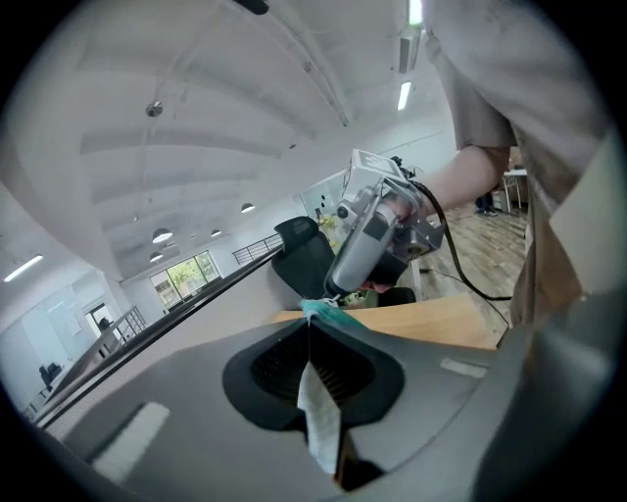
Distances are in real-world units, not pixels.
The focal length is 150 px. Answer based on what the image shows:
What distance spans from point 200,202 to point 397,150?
7115 mm

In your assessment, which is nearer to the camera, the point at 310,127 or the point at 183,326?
the point at 183,326

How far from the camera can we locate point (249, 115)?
2457 mm

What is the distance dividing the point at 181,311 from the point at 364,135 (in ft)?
18.20

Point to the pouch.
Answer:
(319, 411)

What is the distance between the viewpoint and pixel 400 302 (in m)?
0.83

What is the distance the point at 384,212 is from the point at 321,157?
5.52 m

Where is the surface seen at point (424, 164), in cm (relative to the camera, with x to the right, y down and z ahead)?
(343.9, -251.5, 341.9)

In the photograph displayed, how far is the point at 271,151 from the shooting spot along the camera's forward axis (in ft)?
14.92

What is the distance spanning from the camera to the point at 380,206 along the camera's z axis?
0.472ft

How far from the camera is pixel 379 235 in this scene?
129 millimetres

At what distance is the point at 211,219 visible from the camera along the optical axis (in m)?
5.67

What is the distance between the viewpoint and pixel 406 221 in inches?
6.21

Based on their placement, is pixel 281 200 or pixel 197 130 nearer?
pixel 197 130

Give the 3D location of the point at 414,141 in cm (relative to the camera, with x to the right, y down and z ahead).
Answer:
(312.3, -317.0, 327.9)

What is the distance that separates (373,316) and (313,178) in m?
5.46

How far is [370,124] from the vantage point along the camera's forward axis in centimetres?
358.2
